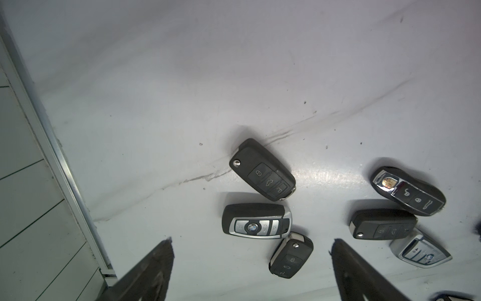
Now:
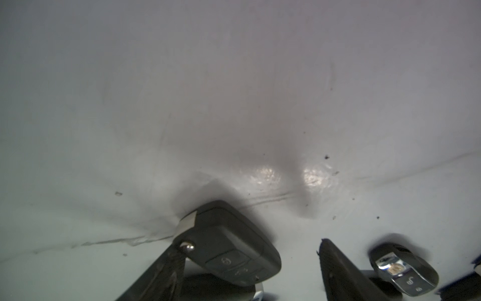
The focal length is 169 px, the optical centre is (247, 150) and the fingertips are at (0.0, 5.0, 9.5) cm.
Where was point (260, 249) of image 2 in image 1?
[277, 165]
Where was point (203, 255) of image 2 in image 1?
[245, 169]
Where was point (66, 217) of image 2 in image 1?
[177, 162]
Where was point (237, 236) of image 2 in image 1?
[261, 154]
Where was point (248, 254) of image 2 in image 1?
[270, 167]
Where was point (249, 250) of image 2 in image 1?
[269, 164]
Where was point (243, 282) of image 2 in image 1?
[273, 196]
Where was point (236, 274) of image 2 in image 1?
[266, 184]
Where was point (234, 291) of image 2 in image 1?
[269, 209]
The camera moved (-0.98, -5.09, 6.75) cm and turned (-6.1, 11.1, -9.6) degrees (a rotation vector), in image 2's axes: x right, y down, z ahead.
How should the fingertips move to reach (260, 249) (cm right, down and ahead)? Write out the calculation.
In image 1: (277, 165)
Lens distortion: small
With the camera's turn undone = (277, 165) rotated by (6.1, -11.1, 9.6) degrees = (243, 149)
Shift in y = 149 - 249 = -100 px
Pixels from centre = 149 - 150 = -1 px
Depth = (focal length · move down - pixels from centre · move ahead) / shift = (169 · (-5.09) - (-1) · 6.75) / (-100) = (-860.21 - (-6.75)) / (-100) = -853.46 / (-100) = 8.5 cm
Right of the camera ≈ 0.7 cm
Down from the camera ≈ 4.7 cm
Offset = (right, down, depth) - fingertips = (0.7, 4.7, 8.5) - (0.0, 5.0, 9.5) = (0.7, -0.3, -1.0) cm
Would closing now pinch that exact spot? yes
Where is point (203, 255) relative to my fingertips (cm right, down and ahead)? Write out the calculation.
In image 1: (245, 169)
Lens distortion: small
With the camera's turn undone = (245, 169) rotated by (6.1, -11.1, 9.6) degrees = (210, 148)
Shift in y = 148 - 255 = -107 px
Pixels from centre = 148 - 150 = -2 px
Depth = (focal length · move down - pixels from centre · move ahead) / shift = (169 · (-5.09) - (-2) · 6.75) / (-107) = (-860.21 - (-13.5)) / (-107) = -846.71 / (-107) = 7.9 cm
Right of the camera ≈ -2.1 cm
Down from the camera ≈ 4.6 cm
Offset = (right, down, depth) - fingertips = (-2.1, 4.6, 7.9) - (0.0, 5.0, 9.5) = (-2.1, -0.4, -1.6) cm
Would closing now pinch that exact spot? maybe
